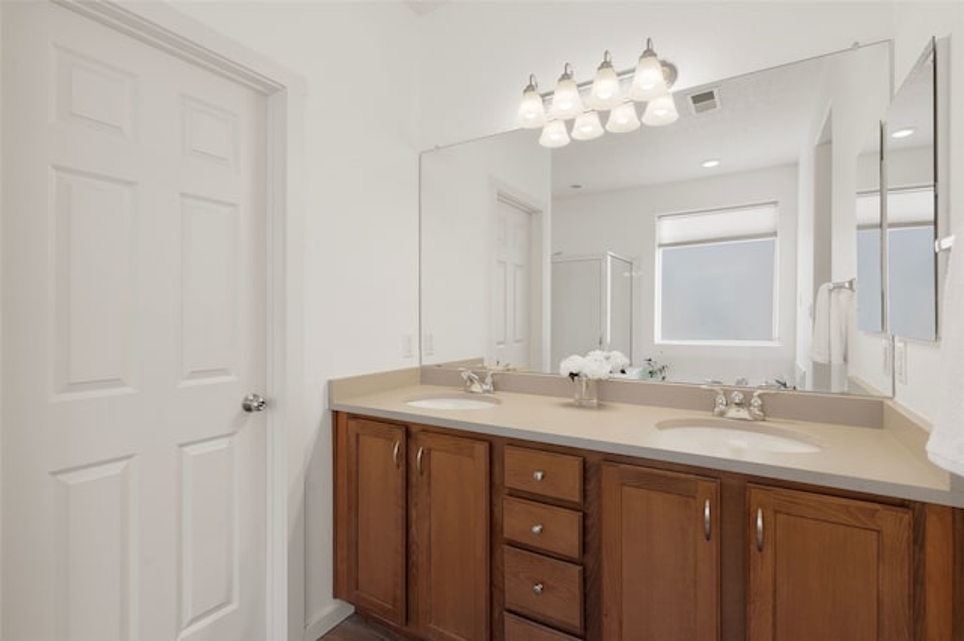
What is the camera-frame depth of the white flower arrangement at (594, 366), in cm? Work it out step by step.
Edges: (559, 364), (629, 364)
True span across the view ~ 27.9 cm
Span in the image = 629 - 559 = 70 px
Focal length ~ 460 px
Depth = focal length * true span / span in the image = 460 * 27.9 / 70 = 183.3 cm
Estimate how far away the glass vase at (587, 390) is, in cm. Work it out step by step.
Edges: (585, 377), (585, 407)
True span across the view ~ 11.9 cm
Span in the image = 407 - 377 = 30 px
Depth = focal length * true span / span in the image = 460 * 11.9 / 30 = 182.5 cm
